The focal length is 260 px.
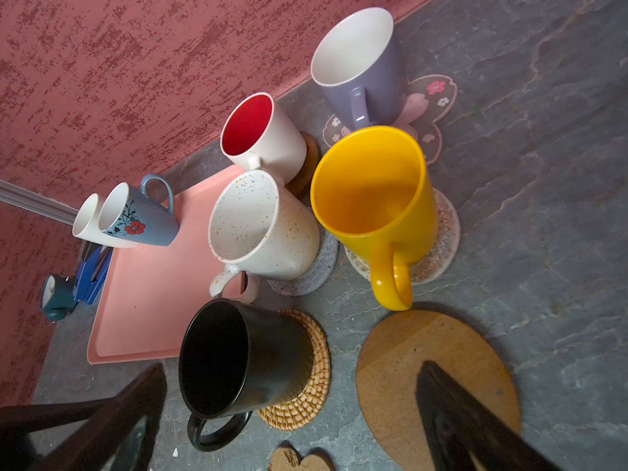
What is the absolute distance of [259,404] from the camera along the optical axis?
8.33 inches

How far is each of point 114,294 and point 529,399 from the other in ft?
2.050

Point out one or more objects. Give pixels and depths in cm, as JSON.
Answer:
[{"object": "tan rattan coaster", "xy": [311, 387], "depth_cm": 25.9}]

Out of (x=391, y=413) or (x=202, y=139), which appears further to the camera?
(x=202, y=139)

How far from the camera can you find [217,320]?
9.63 inches

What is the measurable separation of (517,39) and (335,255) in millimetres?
272

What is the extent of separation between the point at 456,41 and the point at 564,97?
0.130 m

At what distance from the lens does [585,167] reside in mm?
224

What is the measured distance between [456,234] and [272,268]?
0.166 metres

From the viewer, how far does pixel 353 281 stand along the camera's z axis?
11.02 inches

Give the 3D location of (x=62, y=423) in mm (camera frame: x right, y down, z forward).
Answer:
(-172, 121, 166)

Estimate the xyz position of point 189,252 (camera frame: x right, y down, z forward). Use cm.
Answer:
(-21.0, 2.7, 42.4)

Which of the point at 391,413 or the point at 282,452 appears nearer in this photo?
the point at 391,413

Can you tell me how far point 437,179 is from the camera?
10.79 inches

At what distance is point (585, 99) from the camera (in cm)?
23.8

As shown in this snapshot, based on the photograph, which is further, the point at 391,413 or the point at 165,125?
the point at 165,125

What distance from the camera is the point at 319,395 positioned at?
0.253m

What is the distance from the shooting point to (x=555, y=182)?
0.753 feet
